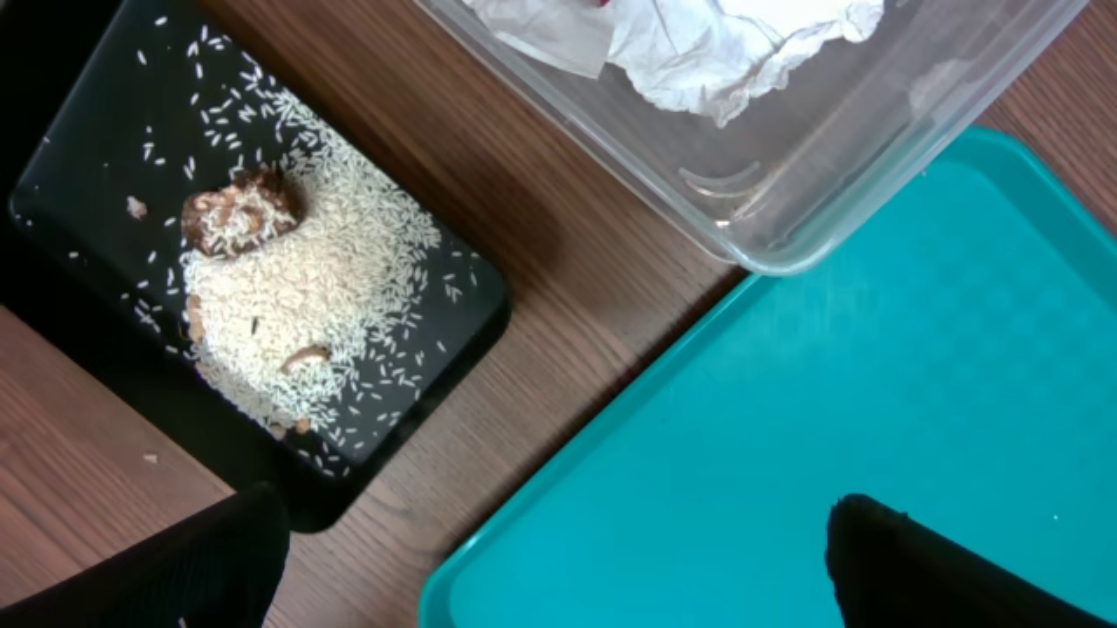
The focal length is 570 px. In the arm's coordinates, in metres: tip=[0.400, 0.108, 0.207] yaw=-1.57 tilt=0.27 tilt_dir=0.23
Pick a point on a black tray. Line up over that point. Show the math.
Black tray: pixel (67, 218)
Going straight down, the gripper lands at: (583, 301)
Error right in the image ≈ -0.294 m
Error up in the image ≈ 0.042 m
Image right, in the arm's axes = (cos(yaw), sin(yaw)) = (cos(-1.57), sin(-1.57)) = (0.001, -1.000)
Image up, in the arm's axes = (-sin(yaw), cos(yaw)) = (1.000, 0.001)
Move = error right · image right + error up · image up = -0.294 · (0.001, -1.000) + 0.042 · (1.000, 0.001) = (0.042, 0.294) m
New position = tip + move = (0.400, 0.108) + (0.042, 0.294) = (0.442, 0.402) m
Length of the move = √(0.042² + 0.294²) = 0.297 m
Lined up to begin with (within 0.02 m)? 0.297 ≥ 0.02, so no
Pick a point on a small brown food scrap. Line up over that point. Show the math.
Small brown food scrap: pixel (238, 217)
Going straight down, the gripper lands at: (583, 301)
Error right in the image ≈ -0.174 m
Error up in the image ≈ 0.045 m
Image right, in the arm's axes = (cos(yaw), sin(yaw)) = (cos(-1.57), sin(-1.57)) = (0.001, -1.000)
Image up, in the arm's axes = (-sin(yaw), cos(yaw)) = (1.000, 0.001)
Move = error right · image right + error up · image up = -0.174 · (0.001, -1.000) + 0.045 · (1.000, 0.001) = (0.045, 0.174) m
New position = tip + move = (0.400, 0.108) + (0.045, 0.174) = (0.445, 0.282) m
Length of the move = √(0.045² + 0.174²) = 0.180 m
Lined up to begin with (within 0.02 m)? 0.180 ≥ 0.02, so no
